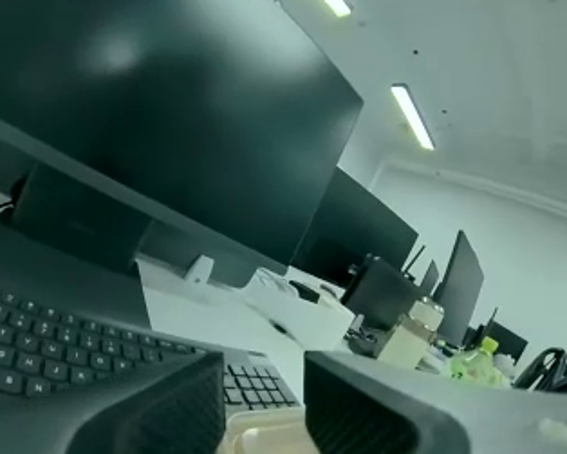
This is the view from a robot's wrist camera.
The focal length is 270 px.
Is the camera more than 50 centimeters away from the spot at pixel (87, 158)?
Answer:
No
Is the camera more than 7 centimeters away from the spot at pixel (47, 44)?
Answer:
Yes
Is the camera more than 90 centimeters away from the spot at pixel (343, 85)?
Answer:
No
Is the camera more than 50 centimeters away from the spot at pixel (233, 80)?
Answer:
No
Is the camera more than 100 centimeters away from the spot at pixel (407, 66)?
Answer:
Yes
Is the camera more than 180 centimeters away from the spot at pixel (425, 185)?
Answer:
Yes
